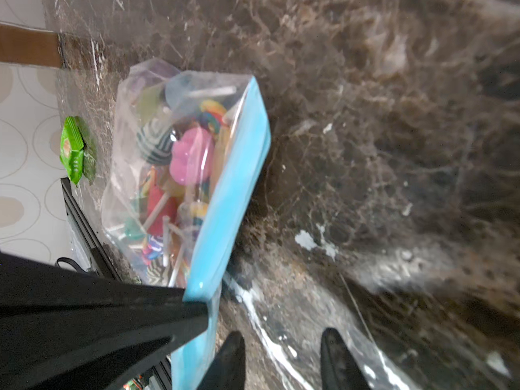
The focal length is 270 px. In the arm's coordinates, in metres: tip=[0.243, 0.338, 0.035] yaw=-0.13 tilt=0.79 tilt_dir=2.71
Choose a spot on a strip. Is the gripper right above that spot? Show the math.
Strip: pixel (232, 201)
Where the gripper would land: (323, 310)
Error right in the image ≈ -0.021 m
Error up in the image ≈ 0.046 m
Image right, in the arm's axes = (cos(yaw), sin(yaw)) = (cos(-0.13), sin(-0.13)) = (0.992, -0.130)
Image up, in the arm's axes = (-sin(yaw), cos(yaw)) = (0.130, 0.992)
Move = error right × image right + error up × image up = -0.021 × (0.992, -0.130) + 0.046 × (0.130, 0.992) = (-0.015, 0.048) m
Goal = tip + move = (0.243, 0.338) + (-0.015, 0.048) = (0.228, 0.386) m
Length of the move = √((-0.015)² + 0.048²) = 0.050 m
Lined up (within 0.02 m)? 0.050 ≥ 0.02, so no
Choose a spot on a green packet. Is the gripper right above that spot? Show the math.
Green packet: pixel (76, 151)
Where the gripper would land: (323, 310)
Error right in the image ≈ -0.377 m
Error up in the image ≈ 0.031 m
Image right, in the arm's axes = (cos(yaw), sin(yaw)) = (cos(-0.13), sin(-0.13)) = (0.992, -0.130)
Image up, in the arm's axes = (-sin(yaw), cos(yaw)) = (0.130, 0.992)
Move = error right × image right + error up × image up = -0.377 × (0.992, -0.130) + 0.031 × (0.130, 0.992) = (-0.370, 0.080) m
Goal = tip + move = (0.243, 0.338) + (-0.370, 0.080) = (-0.127, 0.418) m
Length of the move = √((-0.370)² + 0.080²) = 0.379 m
Lined up (within 0.02 m)? 0.379 ≥ 0.02, so no
